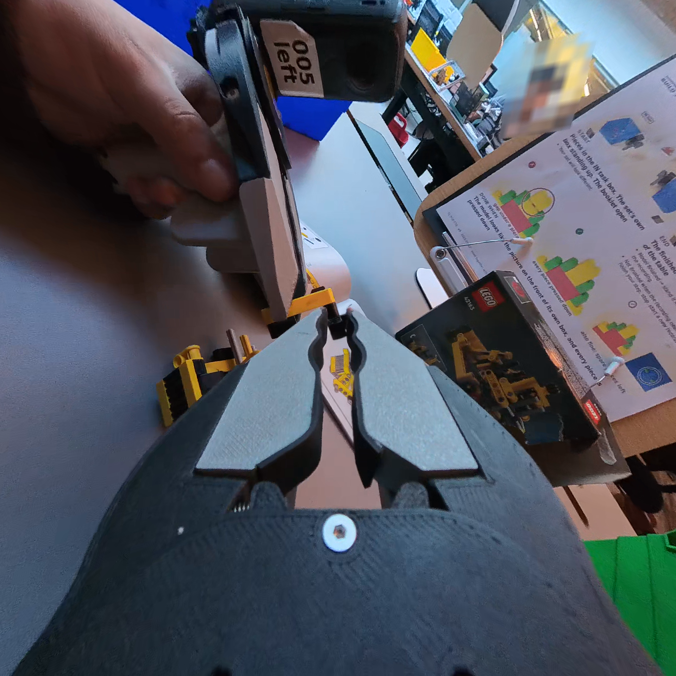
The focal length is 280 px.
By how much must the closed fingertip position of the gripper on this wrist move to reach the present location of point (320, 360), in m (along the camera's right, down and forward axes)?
(-0.006, 0.023, -0.040)

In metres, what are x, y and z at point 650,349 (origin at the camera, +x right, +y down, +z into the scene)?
(0.299, 0.011, 0.271)

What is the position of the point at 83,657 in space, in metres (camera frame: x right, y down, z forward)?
(-0.034, 0.042, 0.037)

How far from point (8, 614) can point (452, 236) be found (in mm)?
399

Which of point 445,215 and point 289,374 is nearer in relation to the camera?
point 289,374

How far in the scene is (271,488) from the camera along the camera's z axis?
0.06 m

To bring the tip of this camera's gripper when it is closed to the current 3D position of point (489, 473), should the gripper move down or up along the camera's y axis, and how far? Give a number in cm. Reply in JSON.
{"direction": "down", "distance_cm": 4.4}

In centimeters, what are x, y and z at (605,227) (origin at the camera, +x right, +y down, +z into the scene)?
(26.7, -11.0, 28.3)

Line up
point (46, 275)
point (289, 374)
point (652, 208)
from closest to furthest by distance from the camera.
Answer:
point (289, 374) < point (46, 275) < point (652, 208)

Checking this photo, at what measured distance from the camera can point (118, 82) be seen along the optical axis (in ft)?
0.41

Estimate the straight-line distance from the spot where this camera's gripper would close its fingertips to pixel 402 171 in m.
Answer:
0.58

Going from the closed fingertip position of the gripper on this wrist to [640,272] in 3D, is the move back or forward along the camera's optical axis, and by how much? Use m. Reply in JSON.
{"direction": "forward", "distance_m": 0.121}

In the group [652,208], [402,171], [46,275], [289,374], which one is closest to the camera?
[289,374]

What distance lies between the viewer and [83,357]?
0.481ft

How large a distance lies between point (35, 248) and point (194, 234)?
95 mm

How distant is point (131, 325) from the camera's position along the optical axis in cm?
16.7

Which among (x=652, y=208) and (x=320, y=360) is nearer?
(x=320, y=360)

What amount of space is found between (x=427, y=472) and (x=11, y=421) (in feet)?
0.56

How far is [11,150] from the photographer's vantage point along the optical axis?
0.17 metres

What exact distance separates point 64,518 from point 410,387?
0.15m

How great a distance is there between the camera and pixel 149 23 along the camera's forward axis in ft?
0.80

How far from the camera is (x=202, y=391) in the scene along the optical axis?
136 millimetres

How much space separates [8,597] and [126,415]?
2.76 inches

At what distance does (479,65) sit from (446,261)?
78.19 inches

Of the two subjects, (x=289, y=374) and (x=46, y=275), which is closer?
(x=289, y=374)

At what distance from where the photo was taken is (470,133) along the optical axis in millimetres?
1697

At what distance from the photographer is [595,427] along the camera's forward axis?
0.20 metres
